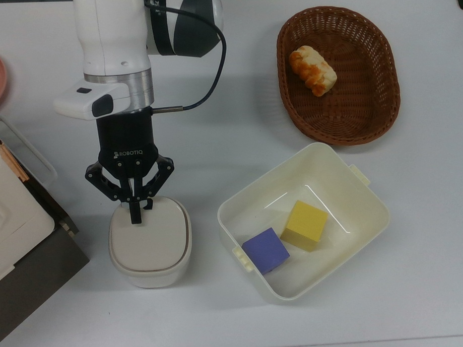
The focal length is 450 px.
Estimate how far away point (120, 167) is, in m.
0.623
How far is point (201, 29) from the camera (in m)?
0.594
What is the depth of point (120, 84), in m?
0.551
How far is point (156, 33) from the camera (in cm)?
60.7
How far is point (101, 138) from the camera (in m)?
0.605
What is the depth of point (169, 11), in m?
0.592
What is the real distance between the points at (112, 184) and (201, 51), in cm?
23.1
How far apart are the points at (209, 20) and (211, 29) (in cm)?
1.4
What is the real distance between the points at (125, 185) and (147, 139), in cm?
7.6
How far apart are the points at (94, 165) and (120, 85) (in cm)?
13.8
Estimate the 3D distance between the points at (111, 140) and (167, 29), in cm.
16.6
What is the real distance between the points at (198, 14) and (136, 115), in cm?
15.4
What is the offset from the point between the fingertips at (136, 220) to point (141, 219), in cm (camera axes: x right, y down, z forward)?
0.8, -0.3, -0.8
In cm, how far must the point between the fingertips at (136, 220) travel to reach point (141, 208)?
2.7
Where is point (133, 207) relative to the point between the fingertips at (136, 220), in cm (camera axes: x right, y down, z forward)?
-0.2, -2.2, -2.0
